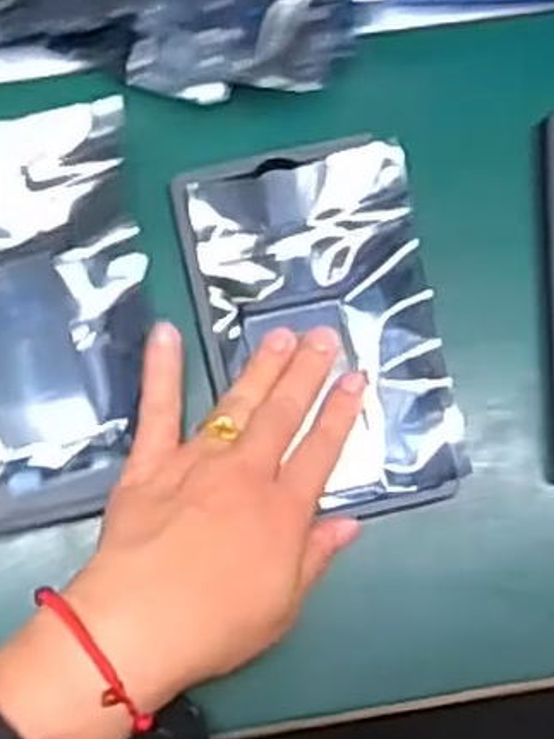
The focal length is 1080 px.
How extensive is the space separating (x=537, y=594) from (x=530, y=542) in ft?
0.077

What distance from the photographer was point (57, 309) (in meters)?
0.465

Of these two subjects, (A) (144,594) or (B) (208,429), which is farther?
(B) (208,429)

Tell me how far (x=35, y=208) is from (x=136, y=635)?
0.198m

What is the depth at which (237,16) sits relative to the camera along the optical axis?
0.466 meters

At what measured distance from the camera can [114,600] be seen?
0.374 metres

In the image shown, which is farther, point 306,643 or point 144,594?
point 306,643

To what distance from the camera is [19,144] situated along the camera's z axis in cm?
46.7

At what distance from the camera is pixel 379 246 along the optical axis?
47.1cm

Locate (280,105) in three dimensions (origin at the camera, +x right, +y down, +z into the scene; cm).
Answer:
(0.1, -11.6, 50.5)

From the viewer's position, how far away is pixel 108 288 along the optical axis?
46.3cm

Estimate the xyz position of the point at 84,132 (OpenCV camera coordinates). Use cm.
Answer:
(-8.0, -9.7, 46.6)

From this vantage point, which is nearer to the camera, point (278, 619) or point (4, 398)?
point (278, 619)

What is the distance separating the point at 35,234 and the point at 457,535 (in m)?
0.223

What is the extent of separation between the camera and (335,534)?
44.3cm

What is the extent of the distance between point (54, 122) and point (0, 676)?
232 mm

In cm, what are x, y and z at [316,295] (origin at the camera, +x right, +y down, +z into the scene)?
(1.7, -3.1, 47.9)

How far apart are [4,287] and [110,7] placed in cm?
12.2

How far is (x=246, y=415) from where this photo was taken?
438mm

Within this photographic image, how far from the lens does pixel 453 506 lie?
18.43 inches

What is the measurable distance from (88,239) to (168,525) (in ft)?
0.456
